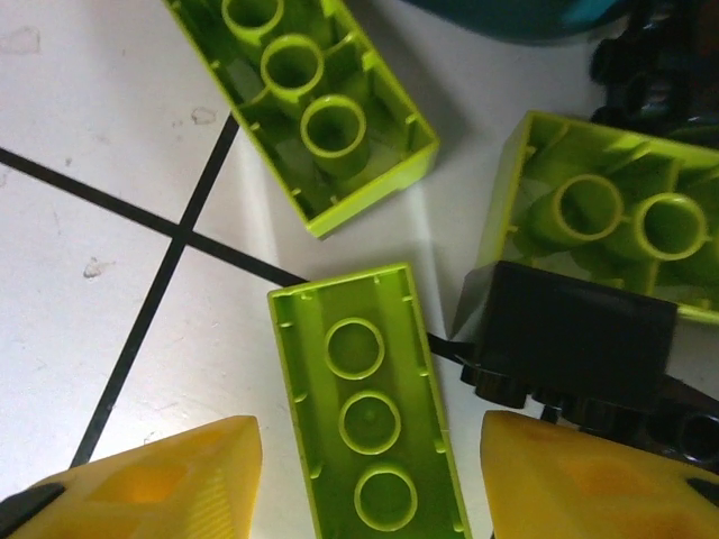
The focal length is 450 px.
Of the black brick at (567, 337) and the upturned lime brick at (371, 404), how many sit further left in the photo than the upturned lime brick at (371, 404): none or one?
None
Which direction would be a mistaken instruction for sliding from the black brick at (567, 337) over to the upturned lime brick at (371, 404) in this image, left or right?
Right
